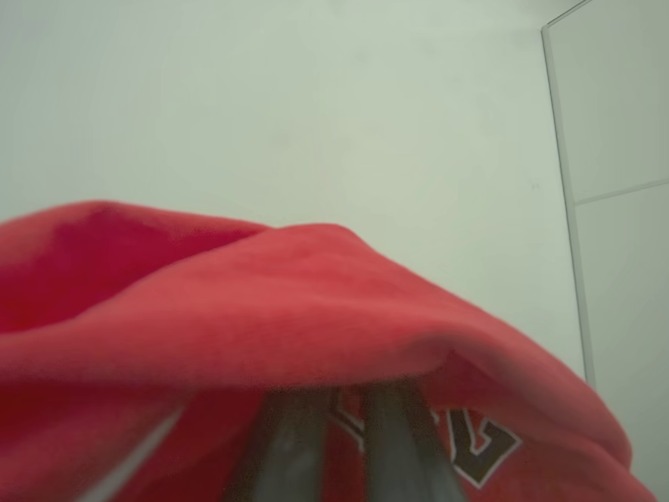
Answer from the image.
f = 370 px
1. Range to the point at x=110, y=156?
20.1 in
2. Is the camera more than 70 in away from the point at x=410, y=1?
no
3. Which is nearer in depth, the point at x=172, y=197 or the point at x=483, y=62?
the point at x=172, y=197
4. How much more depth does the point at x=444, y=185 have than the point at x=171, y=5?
8.2 in
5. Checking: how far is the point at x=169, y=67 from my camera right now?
22.6 in
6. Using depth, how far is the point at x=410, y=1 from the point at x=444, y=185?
16.4 in
